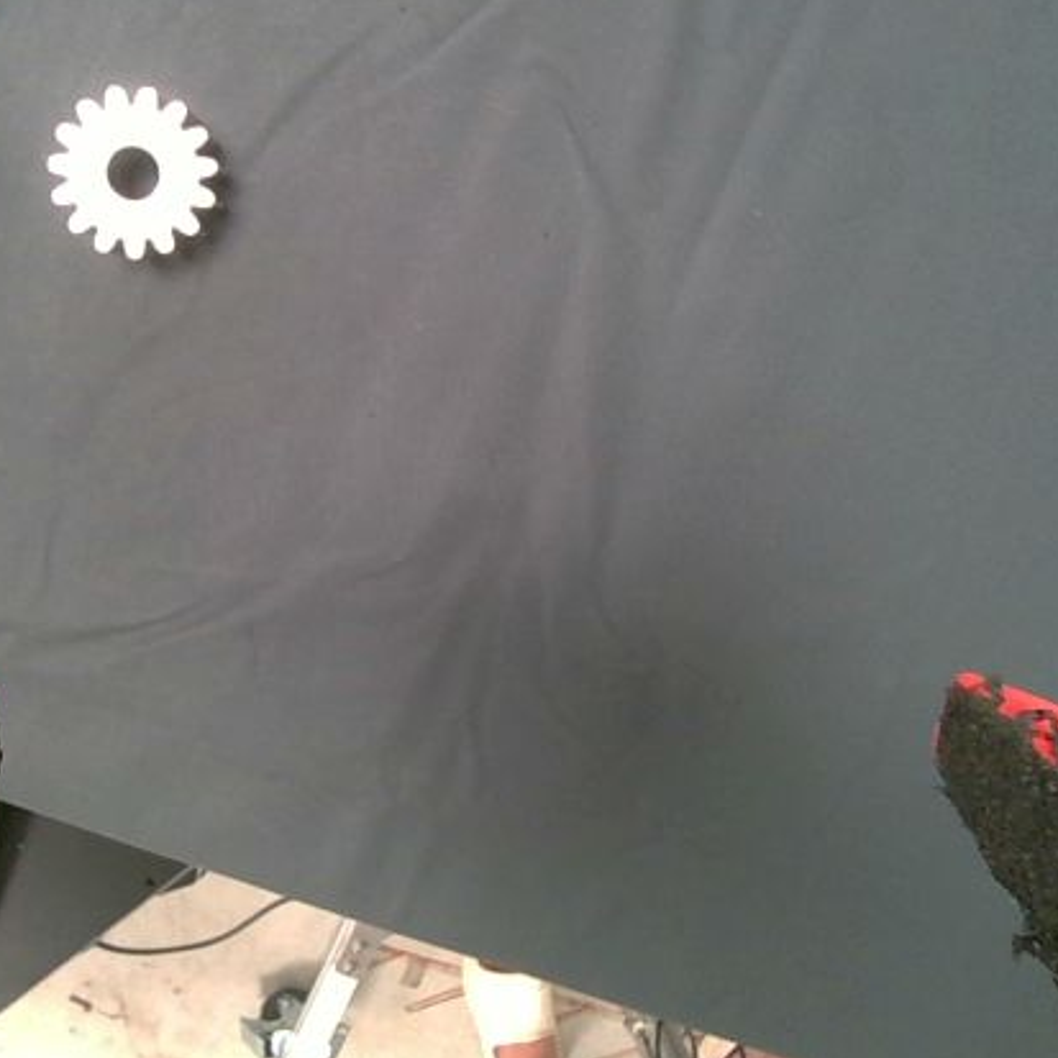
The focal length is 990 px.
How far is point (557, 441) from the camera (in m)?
0.360
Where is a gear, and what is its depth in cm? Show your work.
Position in the image: (134, 170)
Opposite edges: (127, 254), (139, 90)
Size in the image = √((139 - 127)² + (254 - 90)²) = 164 px
Physical size ≈ 5.1 cm
Distance from the camera = focal length · physical size / size in the image = 990 · 5.1 / 164 = 30.8 cm
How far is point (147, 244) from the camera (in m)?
0.317
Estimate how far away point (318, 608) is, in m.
0.364
